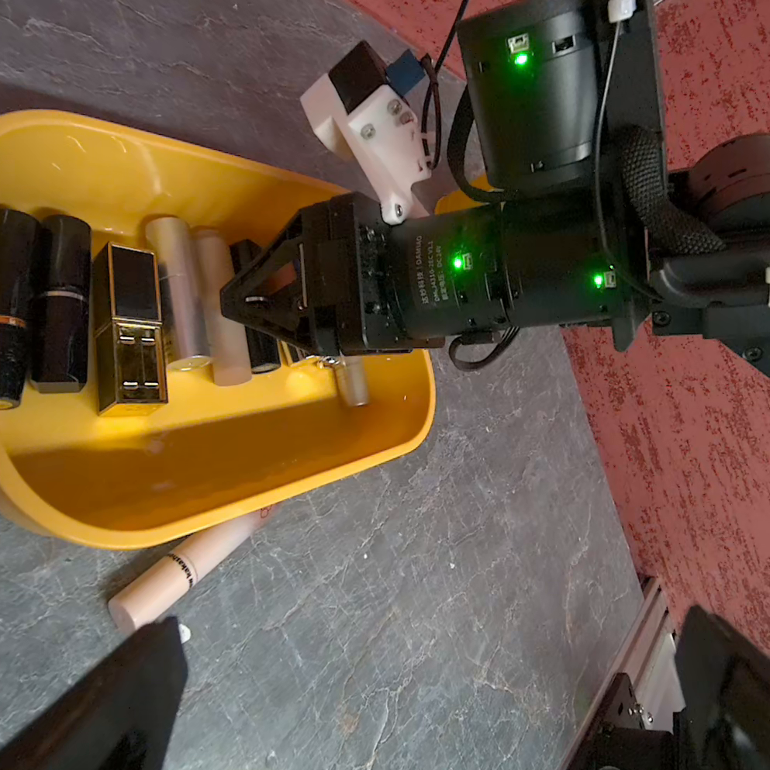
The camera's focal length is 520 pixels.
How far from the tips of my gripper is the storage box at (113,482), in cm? The storage box at (113,482) is 20.8 cm away.
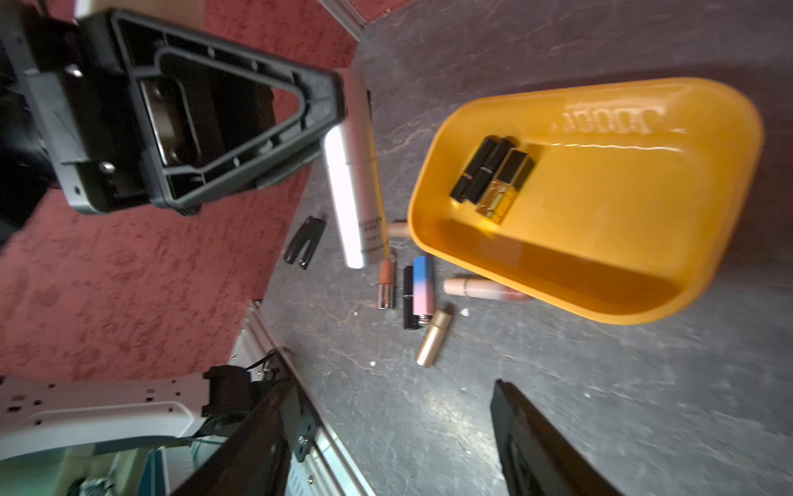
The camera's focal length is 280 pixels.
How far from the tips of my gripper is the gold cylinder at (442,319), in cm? The gold cylinder at (442,319) is 23.7 cm away.
